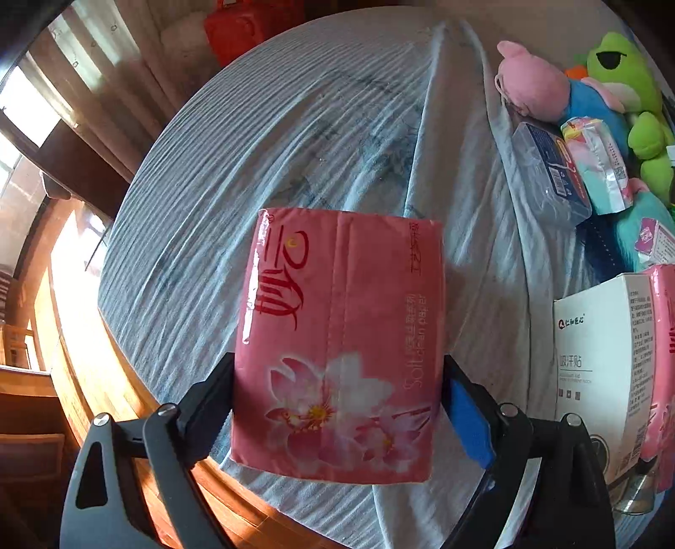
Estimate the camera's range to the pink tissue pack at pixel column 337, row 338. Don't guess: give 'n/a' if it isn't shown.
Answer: Its depth is about 3.8 inches.
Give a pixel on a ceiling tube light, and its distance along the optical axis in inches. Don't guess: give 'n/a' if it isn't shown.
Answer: n/a
